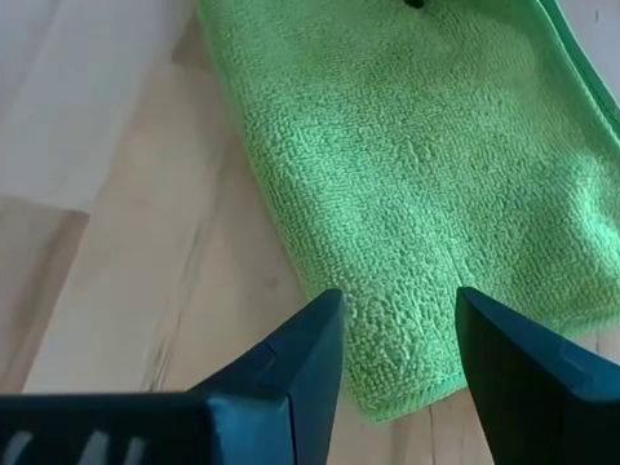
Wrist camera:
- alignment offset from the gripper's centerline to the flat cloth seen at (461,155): 3.0 centimetres to the right, then 2.5 centimetres up.
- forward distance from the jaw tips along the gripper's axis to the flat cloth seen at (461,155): 7.6 centimetres.
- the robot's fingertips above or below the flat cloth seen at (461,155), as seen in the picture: Below.
